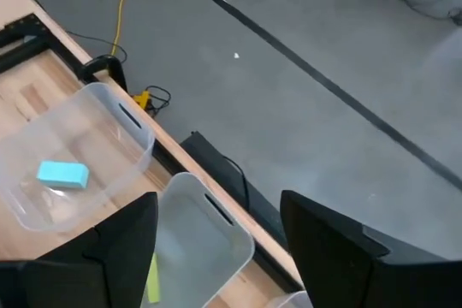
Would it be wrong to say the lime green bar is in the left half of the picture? No
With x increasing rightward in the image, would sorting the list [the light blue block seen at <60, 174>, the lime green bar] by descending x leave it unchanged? No
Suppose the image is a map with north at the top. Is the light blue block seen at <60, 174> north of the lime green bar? Yes
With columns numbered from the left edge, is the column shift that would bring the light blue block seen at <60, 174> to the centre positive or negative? Positive
